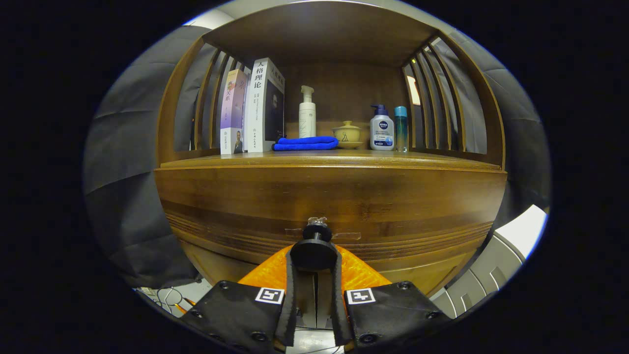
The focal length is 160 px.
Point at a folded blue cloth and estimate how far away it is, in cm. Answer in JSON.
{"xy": [305, 143], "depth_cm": 33.0}
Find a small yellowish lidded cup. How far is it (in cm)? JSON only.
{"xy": [347, 133], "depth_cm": 37.5}
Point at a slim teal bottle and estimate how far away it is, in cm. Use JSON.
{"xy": [401, 128], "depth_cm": 36.3}
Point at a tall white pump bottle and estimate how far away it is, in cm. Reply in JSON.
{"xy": [307, 114], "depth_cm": 36.1}
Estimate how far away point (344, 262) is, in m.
0.103
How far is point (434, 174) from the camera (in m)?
0.127
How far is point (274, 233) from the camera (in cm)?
16.0
